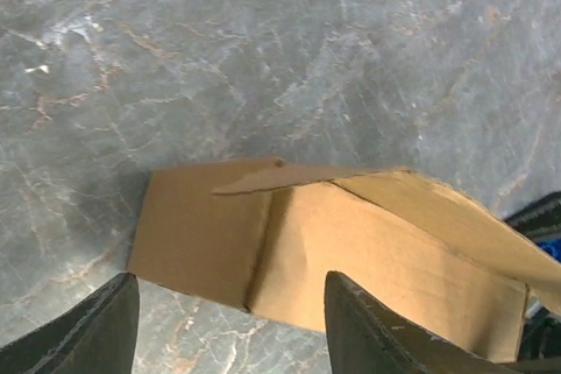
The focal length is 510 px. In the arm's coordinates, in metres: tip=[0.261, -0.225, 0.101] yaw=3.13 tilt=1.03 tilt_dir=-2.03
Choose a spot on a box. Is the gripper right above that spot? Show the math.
Box: pixel (254, 224)
Going straight down, the gripper lands at: (107, 262)
Gap right in the image ≈ 0.014 m
Gap up in the image ≈ 0.017 m
Image right, in the arm's axes = (cos(yaw), sin(yaw)) = (cos(3.13), sin(3.13)) = (-1.000, 0.012)
Image up, in the arm's axes = (-sin(yaw), cos(yaw)) = (-0.012, -1.000)
Move = gap right × image right + gap up × image up = 0.014 × (-1.000, 0.012) + 0.017 × (-0.012, -1.000) = (-0.014, -0.017) m
Target = tip + move = (0.261, -0.225) + (-0.014, -0.017) = (0.247, -0.242) m
Distance to move = √((-0.014)² + (-0.017)²) = 0.022 m
Lined up (within 0.02 m)? 0.022 ≥ 0.02, so no
